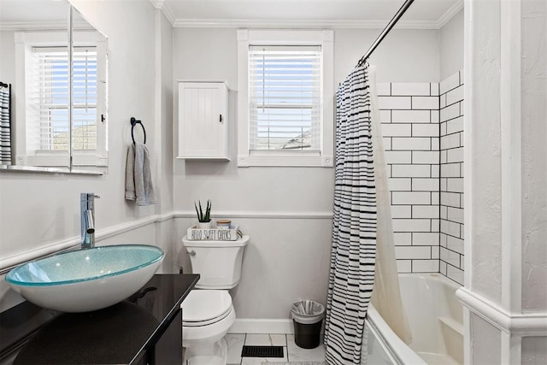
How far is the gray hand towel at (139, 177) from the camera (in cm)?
184.9
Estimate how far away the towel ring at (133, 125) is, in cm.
188.7
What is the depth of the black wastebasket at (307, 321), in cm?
230.9
